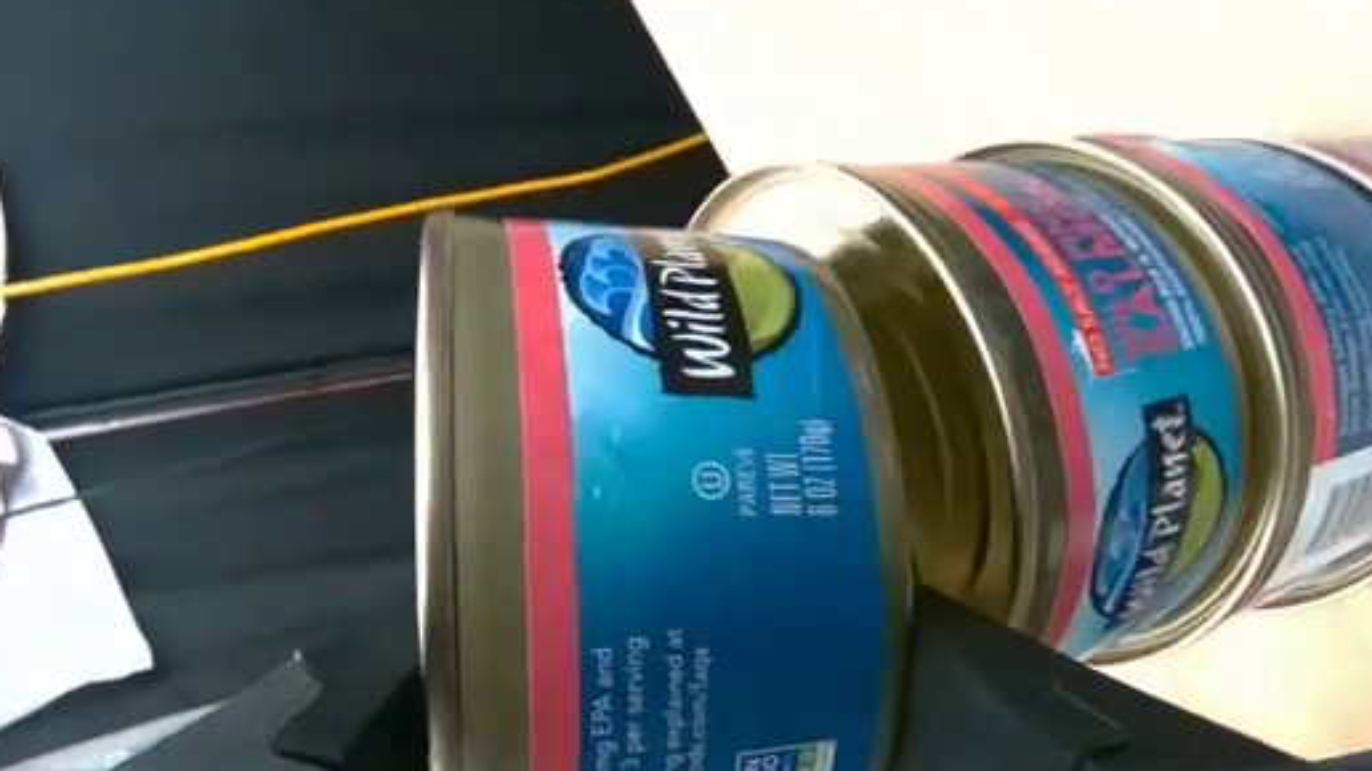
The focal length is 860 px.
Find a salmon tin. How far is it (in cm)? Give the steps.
Location: (668, 580)
Endpoints: (418, 558), (905, 558)
Size in the image = 905 − 418 = 487 px
Real size ≈ 4.5 cm
Distance from the camera = focal length × real size / size in the image = 860 × 4.5 / 487 = 7.9 cm
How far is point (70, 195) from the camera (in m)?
1.362
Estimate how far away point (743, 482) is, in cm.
7.9
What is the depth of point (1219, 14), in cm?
18.2
